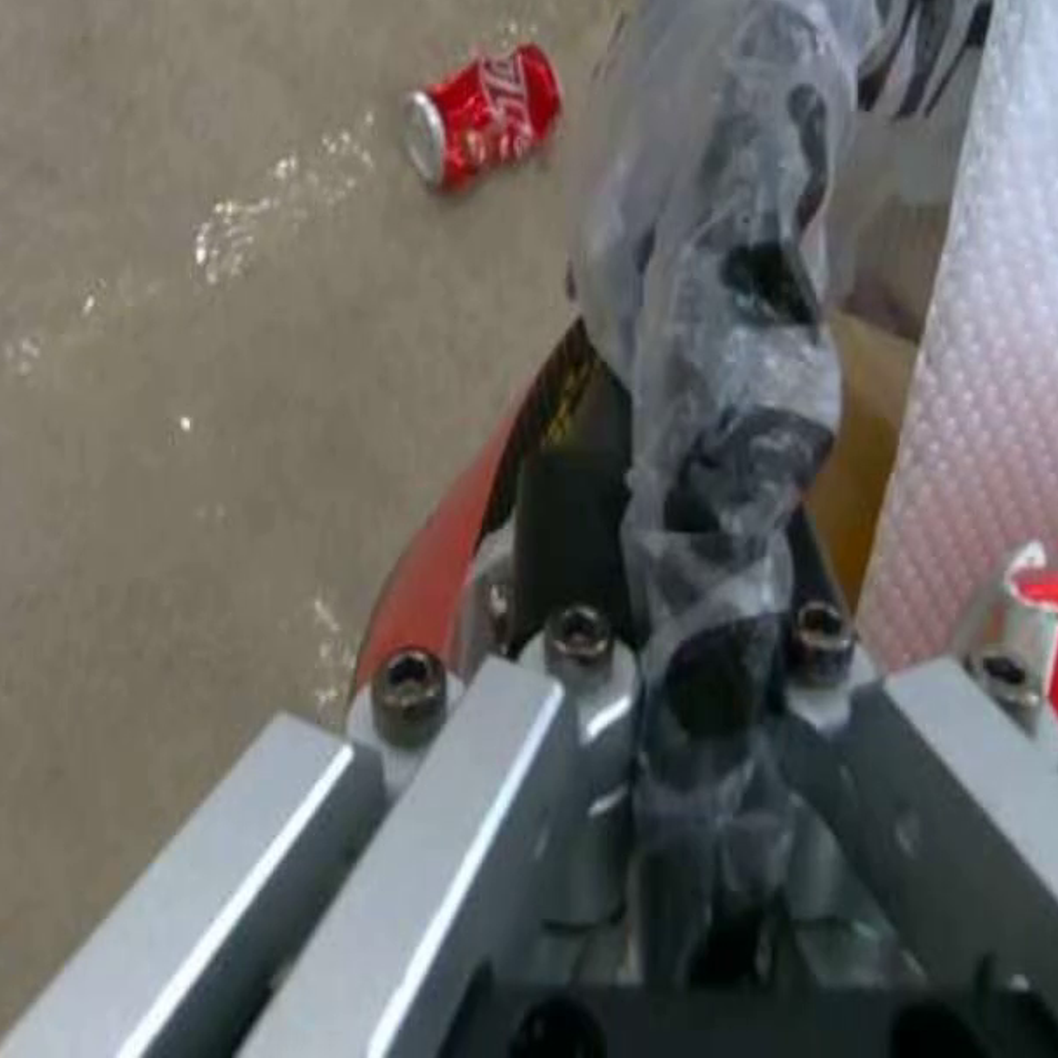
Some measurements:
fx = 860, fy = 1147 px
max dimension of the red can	12.6 centimeters
